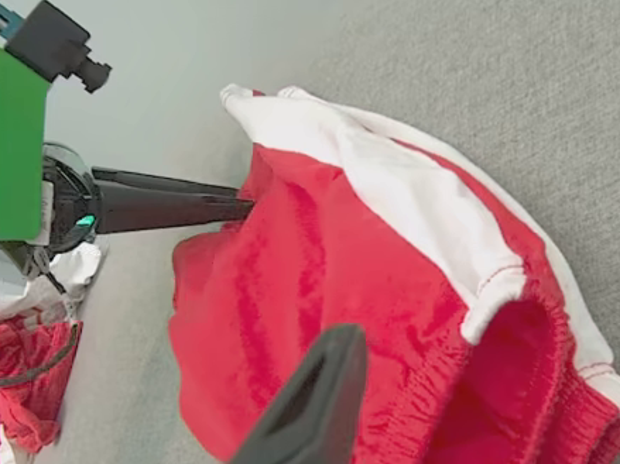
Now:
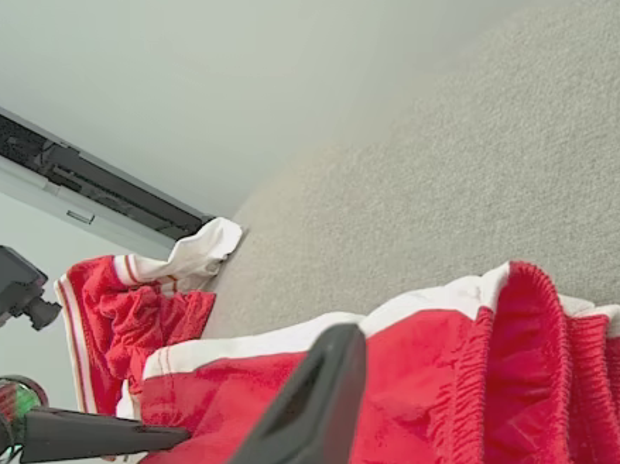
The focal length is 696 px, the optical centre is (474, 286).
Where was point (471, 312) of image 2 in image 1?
moved
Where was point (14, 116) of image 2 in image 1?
out of view
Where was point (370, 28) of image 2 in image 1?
[222, 19]
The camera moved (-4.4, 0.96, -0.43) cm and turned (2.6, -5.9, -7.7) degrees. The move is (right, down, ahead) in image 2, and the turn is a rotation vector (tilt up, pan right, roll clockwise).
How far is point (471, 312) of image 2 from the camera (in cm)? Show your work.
In image 1: it moved, so can't triangulate
Estimated depth ≈ 26.4 cm
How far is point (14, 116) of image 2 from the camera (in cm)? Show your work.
In image 1: out of view, so can't triangulate
Estimated depth ≈ 120.2 cm
